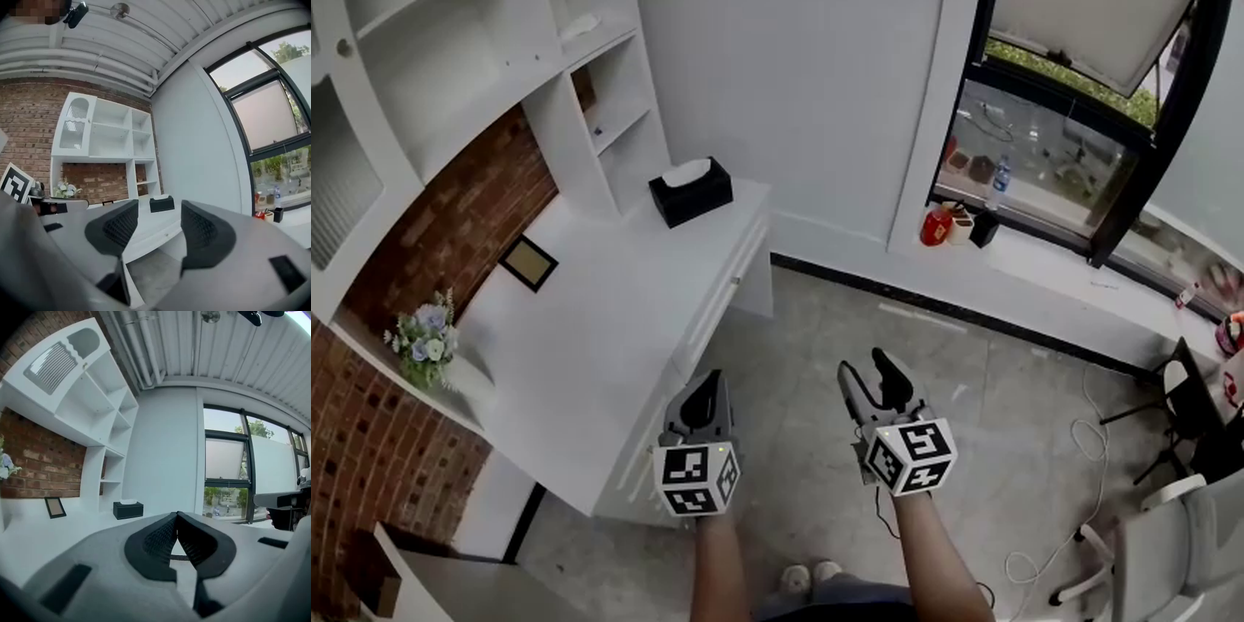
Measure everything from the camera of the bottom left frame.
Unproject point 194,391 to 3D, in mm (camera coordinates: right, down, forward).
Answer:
(636, -1336, 1259)

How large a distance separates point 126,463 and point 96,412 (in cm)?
71.6

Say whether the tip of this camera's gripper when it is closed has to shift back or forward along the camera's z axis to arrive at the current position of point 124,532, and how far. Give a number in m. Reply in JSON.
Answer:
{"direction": "back", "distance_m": 0.041}

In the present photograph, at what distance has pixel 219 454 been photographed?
132.7 centimetres

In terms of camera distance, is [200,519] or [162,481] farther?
[162,481]

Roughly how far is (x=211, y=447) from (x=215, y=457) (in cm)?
19.8

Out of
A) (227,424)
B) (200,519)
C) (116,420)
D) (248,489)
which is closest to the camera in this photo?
(200,519)

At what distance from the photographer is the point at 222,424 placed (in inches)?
53.36

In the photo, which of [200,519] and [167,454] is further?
[167,454]

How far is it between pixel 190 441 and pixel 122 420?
832 mm

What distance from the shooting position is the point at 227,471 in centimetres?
124.7

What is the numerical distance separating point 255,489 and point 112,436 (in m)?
2.29

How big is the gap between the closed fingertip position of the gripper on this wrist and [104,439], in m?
0.73

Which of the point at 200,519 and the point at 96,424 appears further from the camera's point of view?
the point at 96,424

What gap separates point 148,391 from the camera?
4.886 feet

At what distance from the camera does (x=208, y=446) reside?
4.558 feet

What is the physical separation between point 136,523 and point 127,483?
1189 millimetres

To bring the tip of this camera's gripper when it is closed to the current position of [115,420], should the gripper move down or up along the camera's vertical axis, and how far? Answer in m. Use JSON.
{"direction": "up", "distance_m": 0.503}

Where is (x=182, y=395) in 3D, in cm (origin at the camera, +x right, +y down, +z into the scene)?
(41.5, -122.2, 129.3)

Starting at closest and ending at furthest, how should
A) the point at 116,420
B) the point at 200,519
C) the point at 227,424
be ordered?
the point at 200,519 < the point at 116,420 < the point at 227,424

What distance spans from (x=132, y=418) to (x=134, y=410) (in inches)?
4.68

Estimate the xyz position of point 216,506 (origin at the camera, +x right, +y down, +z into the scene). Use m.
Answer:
(0.938, 0.637, 1.161)

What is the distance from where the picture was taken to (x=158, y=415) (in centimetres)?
130.5

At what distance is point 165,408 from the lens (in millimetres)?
1305

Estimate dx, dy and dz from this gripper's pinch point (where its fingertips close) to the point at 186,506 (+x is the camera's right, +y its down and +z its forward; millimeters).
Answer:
(315, 415, 869)

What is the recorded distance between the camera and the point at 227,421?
4.387 feet

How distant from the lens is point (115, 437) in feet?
3.23
